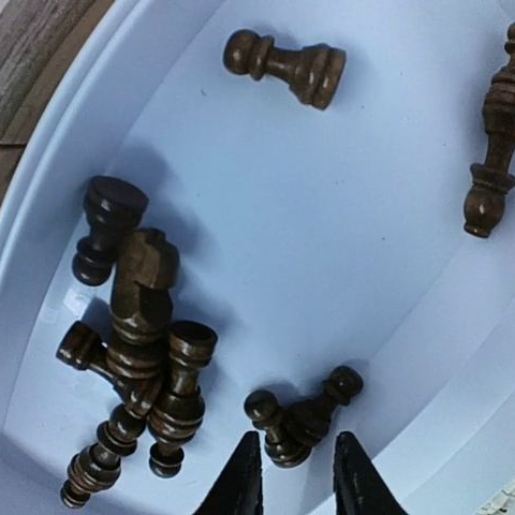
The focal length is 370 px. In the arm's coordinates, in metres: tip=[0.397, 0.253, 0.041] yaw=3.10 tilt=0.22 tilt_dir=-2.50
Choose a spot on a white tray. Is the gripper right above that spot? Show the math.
White tray: at (314, 222)
Spot straight below the gripper: (287, 405)
Error right in the image ~ 0.009 m
Error up in the image ~ 0.059 m
Image right, in the arm's axes = (cos(yaw), sin(yaw)) = (cos(3.10), sin(3.10)) = (-0.999, 0.042)
Image up, in the arm's axes = (-sin(yaw), cos(yaw)) = (-0.042, -0.999)
Move = error right * image right + error up * image up = 0.009 * (-0.999, 0.042) + 0.059 * (-0.042, -0.999) = (-0.011, -0.059) m
New position = tip + move = (0.397, 0.253) + (-0.011, -0.059) = (0.386, 0.194) m
Distance to move = sqrt((-0.011)**2 + (-0.059)**2) = 0.060 m
Lined up (within 0.02 m)? 0.060 >= 0.02, so no
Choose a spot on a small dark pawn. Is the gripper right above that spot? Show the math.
Small dark pawn: at (114, 204)
Spot straight below the gripper: (287, 405)
Error right in the image ~ -0.041 m
Error up in the image ~ 0.068 m
Image right, in the arm's axes = (cos(yaw), sin(yaw)) = (cos(3.10), sin(3.10)) = (-0.999, 0.042)
Image up, in the arm's axes = (-sin(yaw), cos(yaw)) = (-0.042, -0.999)
Move = error right * image right + error up * image up = -0.041 * (-0.999, 0.042) + 0.068 * (-0.042, -0.999) = (0.038, -0.070) m
New position = tip + move = (0.397, 0.253) + (0.038, -0.070) = (0.435, 0.183) m
Distance to move = sqrt(0.038**2 + (-0.070)**2) = 0.080 m
Lined up (within 0.02 m)? 0.080 >= 0.02, so no
